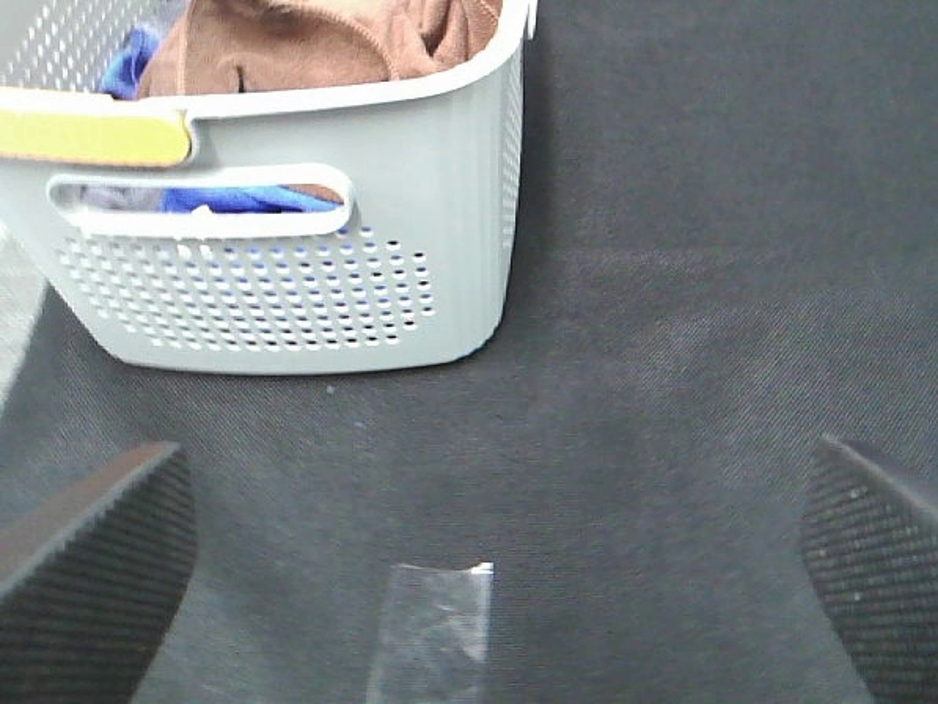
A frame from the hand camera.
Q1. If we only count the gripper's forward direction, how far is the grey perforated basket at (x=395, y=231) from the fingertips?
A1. 21.8 cm

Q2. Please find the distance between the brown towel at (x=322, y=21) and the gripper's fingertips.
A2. 38.3 cm

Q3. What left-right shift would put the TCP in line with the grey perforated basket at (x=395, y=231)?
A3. left by 4.2 cm

